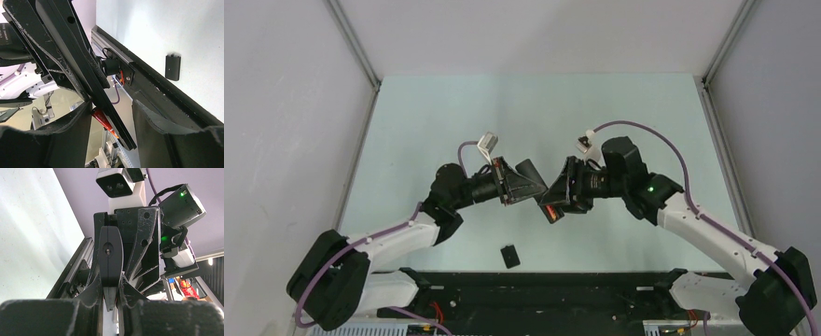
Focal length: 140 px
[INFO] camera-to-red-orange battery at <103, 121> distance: 13.7 cm.
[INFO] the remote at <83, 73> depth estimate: 10.9 cm.
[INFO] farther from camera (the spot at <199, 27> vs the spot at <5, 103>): The spot at <5, 103>.
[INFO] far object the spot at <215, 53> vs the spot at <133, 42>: The spot at <133, 42>.
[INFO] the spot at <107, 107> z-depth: 12.1 cm.
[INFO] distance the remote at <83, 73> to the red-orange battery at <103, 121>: 5.5 cm.
